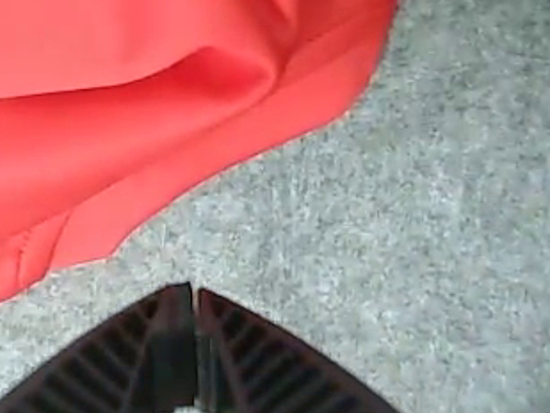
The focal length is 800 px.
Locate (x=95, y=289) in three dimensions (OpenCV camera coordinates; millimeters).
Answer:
(-55, 25, 246)

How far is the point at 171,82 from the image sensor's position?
0.17 m

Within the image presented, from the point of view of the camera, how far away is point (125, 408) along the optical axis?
102mm

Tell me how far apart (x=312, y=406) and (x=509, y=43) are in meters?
0.15

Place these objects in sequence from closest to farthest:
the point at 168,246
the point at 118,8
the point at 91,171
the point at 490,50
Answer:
the point at 118,8 → the point at 91,171 → the point at 490,50 → the point at 168,246

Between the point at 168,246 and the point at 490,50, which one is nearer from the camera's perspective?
the point at 490,50

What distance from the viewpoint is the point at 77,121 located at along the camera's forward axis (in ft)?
0.58

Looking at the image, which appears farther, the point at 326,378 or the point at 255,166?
the point at 255,166

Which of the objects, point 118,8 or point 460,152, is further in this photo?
point 460,152

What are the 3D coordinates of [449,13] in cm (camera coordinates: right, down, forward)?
(4.7, -5.2, 21.6)

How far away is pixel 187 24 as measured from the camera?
160 mm

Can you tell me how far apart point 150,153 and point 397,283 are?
90mm

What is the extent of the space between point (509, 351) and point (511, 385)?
0.40 inches

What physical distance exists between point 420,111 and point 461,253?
0.138 ft

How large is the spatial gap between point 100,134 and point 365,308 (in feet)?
0.33

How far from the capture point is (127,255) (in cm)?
24.2

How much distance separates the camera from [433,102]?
8.74 inches

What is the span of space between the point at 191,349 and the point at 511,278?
13.5cm

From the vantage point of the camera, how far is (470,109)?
22.1 centimetres

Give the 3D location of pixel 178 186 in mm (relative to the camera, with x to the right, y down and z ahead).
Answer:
(-25, -5, 210)

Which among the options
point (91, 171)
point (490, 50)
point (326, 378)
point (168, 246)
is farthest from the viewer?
point (168, 246)

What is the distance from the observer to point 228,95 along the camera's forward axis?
0.17m

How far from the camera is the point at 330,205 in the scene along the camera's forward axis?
0.760 ft
